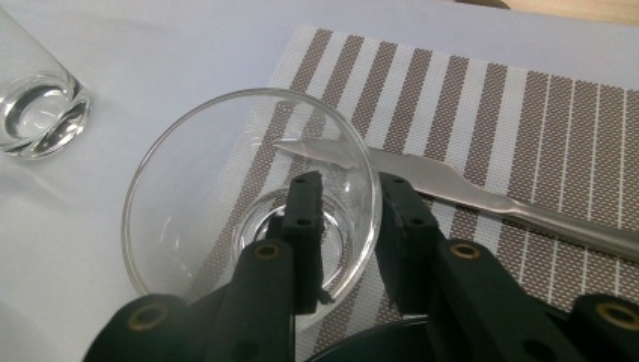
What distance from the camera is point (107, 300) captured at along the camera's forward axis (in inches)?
6.70

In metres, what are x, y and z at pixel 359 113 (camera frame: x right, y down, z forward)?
(0.024, -0.039, 0.196)

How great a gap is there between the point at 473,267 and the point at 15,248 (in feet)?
0.80

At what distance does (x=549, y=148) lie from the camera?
17.3 centimetres

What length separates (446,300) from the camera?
0.07 meters

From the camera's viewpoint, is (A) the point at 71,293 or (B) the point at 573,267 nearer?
(B) the point at 573,267

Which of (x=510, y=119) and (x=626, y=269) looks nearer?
(x=626, y=269)

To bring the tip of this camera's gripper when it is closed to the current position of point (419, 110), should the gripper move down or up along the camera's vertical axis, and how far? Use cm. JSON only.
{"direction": "up", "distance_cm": 4.7}

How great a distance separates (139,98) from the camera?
22.2 centimetres

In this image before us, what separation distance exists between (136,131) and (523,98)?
23.7 cm

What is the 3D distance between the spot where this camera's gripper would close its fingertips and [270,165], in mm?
86

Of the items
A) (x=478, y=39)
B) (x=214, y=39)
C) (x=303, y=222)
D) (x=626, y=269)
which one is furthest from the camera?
(x=214, y=39)

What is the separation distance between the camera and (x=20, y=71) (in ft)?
0.60

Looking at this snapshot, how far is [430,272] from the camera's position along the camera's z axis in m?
0.08

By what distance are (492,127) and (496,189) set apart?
0.04m

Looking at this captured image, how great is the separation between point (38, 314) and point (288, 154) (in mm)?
157

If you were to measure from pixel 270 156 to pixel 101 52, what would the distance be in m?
0.17

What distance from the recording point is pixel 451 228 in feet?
0.54

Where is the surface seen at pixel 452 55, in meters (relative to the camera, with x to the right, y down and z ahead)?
(0.084, -0.078, 0.204)

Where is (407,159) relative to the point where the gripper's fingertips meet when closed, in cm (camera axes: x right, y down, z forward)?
(3.9, -1.8, 6.6)

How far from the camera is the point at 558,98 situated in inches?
7.25

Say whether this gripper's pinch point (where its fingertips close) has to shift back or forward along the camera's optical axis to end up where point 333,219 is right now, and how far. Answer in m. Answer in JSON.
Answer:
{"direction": "forward", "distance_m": 0.056}

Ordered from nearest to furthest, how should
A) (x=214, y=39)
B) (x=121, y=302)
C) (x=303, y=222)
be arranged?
(x=303, y=222)
(x=121, y=302)
(x=214, y=39)

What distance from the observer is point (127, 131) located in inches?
8.34

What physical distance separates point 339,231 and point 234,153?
79 mm

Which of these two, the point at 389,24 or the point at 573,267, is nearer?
the point at 573,267

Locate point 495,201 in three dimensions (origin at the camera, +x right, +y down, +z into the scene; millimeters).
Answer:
(88, 11, 163)
